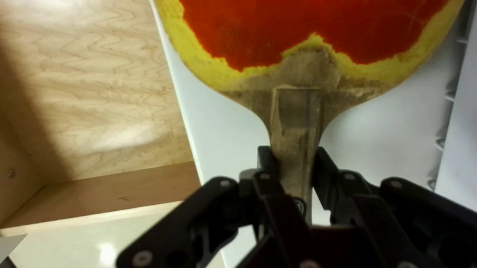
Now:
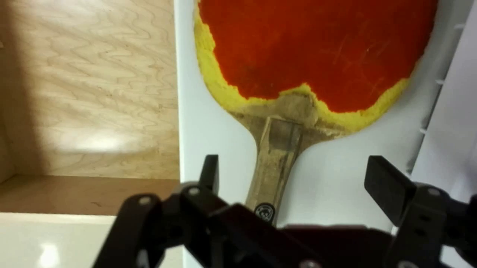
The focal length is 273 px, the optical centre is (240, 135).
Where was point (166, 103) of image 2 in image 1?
[169, 84]
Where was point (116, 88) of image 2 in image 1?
[115, 79]
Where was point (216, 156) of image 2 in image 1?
moved
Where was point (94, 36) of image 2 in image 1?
[79, 28]
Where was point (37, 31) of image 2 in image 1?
[23, 37]
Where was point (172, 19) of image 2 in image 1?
out of view
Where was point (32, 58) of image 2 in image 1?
[25, 66]
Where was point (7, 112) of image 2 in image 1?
[18, 127]
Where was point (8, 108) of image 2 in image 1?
[18, 122]
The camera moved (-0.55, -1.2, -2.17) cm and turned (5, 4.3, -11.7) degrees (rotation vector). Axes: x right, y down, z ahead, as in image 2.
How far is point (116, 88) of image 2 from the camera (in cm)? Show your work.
In image 1: (115, 79)
Lens distortion: small
Without the rotation = (115, 79) rotated by (-5, -4.3, 11.7) degrees = (104, 75)
Shift in y = 75 − 88 = -13 px
Pixels from centre = 75 − 135 = -60 px
Depth = (focal length × move down − pixels from centre × move ahead) ÷ shift = (273 × (-1.2) − (-60) × (-2.17)) ÷ (-13) = (-327.6 − 130.2) ÷ (-13) = -457.8 ÷ (-13) = 35.2 cm
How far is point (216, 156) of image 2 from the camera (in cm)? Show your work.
In image 1: it moved, so can't triangulate
Depth ≈ 15.1 cm
